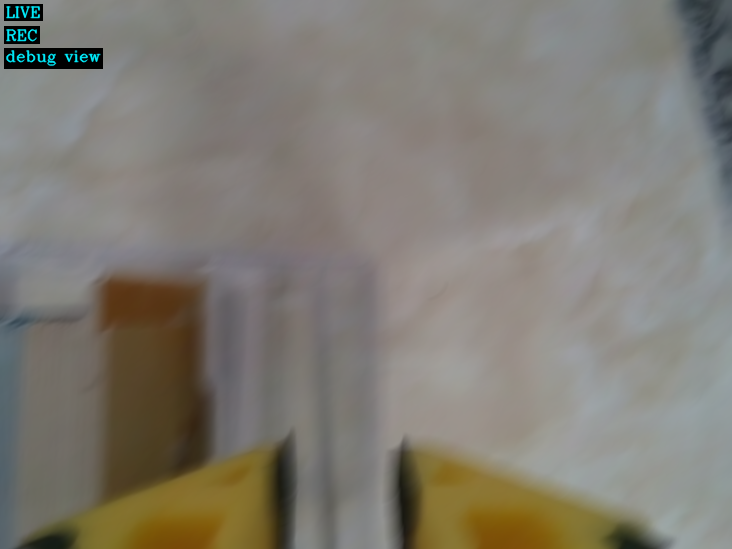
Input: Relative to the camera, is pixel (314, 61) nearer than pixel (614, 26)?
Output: yep
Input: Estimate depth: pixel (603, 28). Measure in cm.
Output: approximately 19.8 cm
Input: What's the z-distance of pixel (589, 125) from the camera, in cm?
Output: approximately 19.4 cm
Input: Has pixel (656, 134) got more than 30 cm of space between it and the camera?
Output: nope
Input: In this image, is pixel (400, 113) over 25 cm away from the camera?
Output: nope
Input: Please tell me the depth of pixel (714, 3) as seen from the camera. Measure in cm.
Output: approximately 25.9 cm
